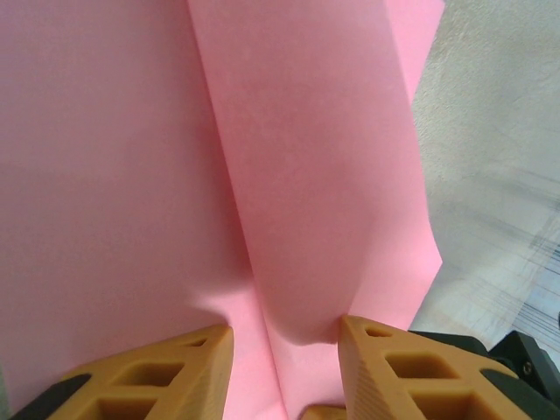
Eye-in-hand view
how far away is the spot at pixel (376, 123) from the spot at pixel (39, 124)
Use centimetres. Around 6.6 centimetres, point to point.
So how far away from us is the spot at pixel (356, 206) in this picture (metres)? It's 0.085 metres away.
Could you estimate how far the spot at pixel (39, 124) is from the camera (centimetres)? The camera is 4.7 centimetres from the spot at pixel (39, 124).
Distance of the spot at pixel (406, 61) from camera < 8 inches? yep
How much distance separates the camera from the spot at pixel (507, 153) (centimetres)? Somewhere near 17.9 centimetres.
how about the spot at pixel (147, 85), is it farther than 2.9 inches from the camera nope
